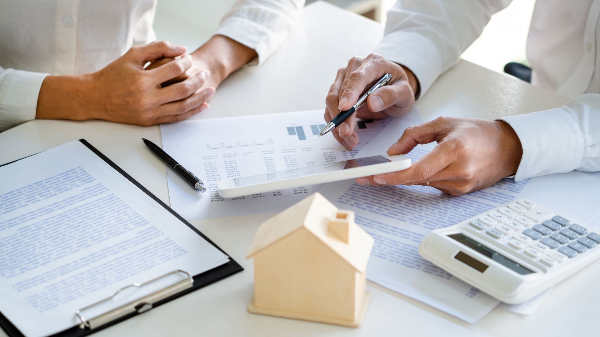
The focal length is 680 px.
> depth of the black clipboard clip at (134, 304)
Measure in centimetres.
Approximately 57.9 cm.
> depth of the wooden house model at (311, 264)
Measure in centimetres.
Approximately 55.5 cm.
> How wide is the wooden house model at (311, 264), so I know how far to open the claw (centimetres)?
Approximately 9.9 cm.
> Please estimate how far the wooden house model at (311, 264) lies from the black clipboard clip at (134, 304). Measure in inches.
Approximately 6.1 in.
